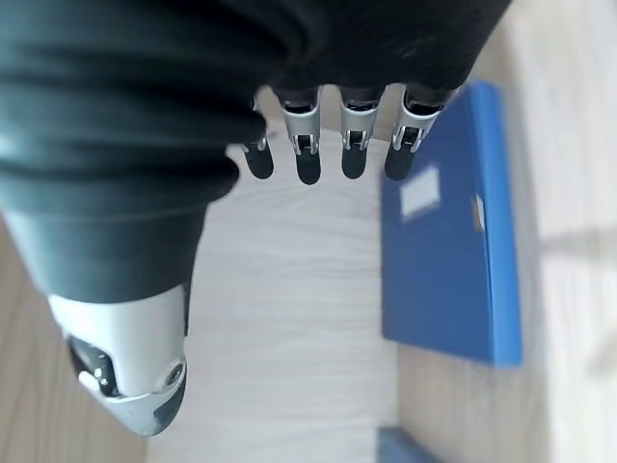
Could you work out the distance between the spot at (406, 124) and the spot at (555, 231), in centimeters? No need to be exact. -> Somewhere around 27 centimeters.
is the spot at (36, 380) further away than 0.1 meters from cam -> yes
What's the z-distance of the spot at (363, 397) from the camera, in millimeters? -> The camera is 509 millimeters from the spot at (363, 397).
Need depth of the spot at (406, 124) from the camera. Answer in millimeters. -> The camera is 138 millimeters from the spot at (406, 124).
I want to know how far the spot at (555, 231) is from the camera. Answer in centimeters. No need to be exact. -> Roughly 31 centimeters.
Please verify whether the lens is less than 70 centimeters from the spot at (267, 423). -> yes
